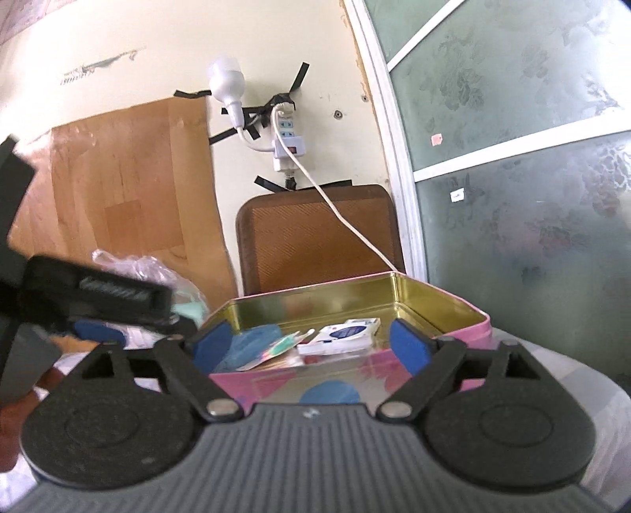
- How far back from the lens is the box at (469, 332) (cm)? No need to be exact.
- 21 cm
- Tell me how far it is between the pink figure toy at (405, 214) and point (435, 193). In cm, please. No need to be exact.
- No pink figure toy in this image
